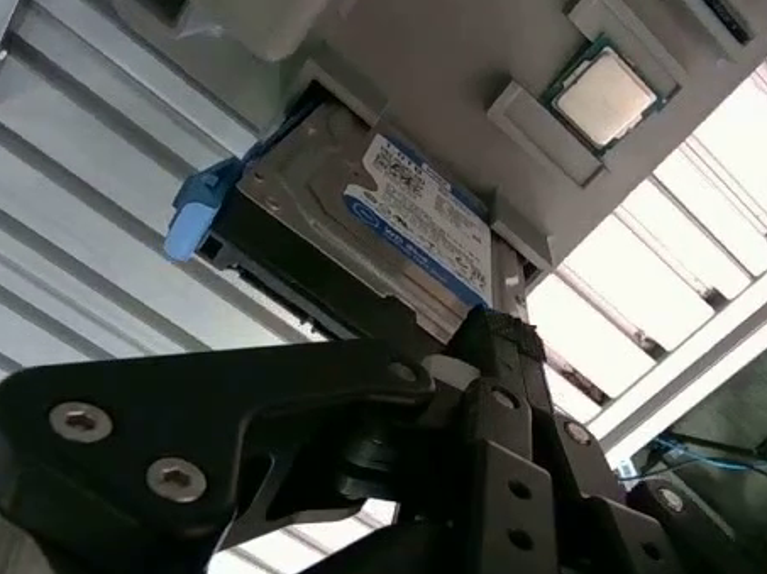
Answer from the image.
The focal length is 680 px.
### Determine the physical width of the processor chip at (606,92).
roughly 0.035 metres

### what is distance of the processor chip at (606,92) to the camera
roughly 0.273 metres

